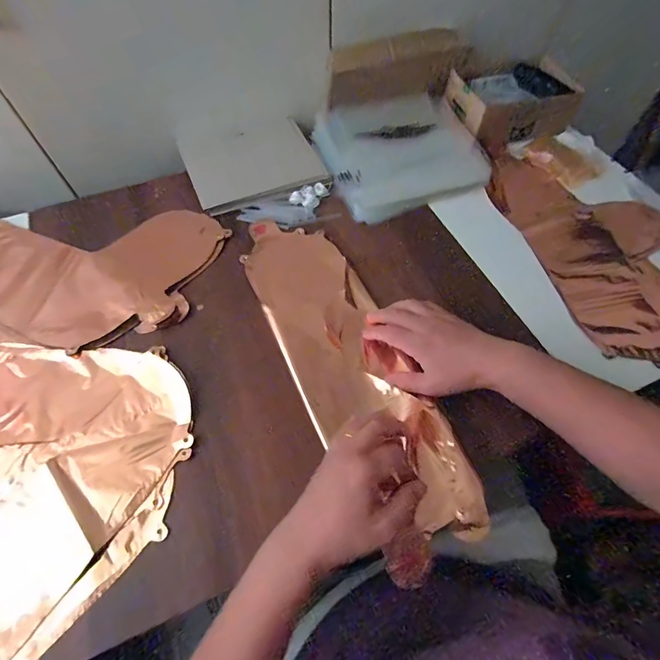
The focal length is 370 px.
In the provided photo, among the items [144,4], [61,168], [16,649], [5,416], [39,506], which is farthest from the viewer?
[61,168]

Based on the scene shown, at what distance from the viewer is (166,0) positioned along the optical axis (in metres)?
0.525

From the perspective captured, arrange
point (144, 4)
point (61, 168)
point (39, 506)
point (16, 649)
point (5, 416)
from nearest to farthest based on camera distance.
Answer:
point (16, 649) → point (39, 506) → point (5, 416) → point (144, 4) → point (61, 168)

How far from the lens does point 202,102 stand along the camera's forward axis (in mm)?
584

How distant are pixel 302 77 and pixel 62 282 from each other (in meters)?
0.472

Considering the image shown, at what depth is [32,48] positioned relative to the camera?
48.5 centimetres

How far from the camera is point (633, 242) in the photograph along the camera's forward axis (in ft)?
1.758

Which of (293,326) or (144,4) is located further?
(144,4)

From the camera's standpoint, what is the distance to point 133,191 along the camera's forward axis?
22.70 inches

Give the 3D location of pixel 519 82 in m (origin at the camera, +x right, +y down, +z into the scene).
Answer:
(0.333, -0.433, 0.651)

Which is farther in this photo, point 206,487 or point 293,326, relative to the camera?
point 293,326

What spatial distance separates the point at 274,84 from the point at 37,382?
54.2 centimetres

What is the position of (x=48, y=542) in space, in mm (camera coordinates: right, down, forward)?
(-253, 191, 334)

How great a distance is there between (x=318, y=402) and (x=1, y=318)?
1.354 ft

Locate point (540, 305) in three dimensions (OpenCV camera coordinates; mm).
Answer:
(285, -33, 504)

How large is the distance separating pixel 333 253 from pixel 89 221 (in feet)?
1.183

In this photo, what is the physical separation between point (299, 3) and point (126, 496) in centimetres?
68.3

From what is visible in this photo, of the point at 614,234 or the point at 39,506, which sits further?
the point at 614,234

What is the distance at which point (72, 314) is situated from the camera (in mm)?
460

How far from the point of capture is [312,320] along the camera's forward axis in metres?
0.451

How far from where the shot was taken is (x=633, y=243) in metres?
0.537

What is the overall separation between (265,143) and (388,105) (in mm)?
211

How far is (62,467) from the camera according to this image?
36.8cm
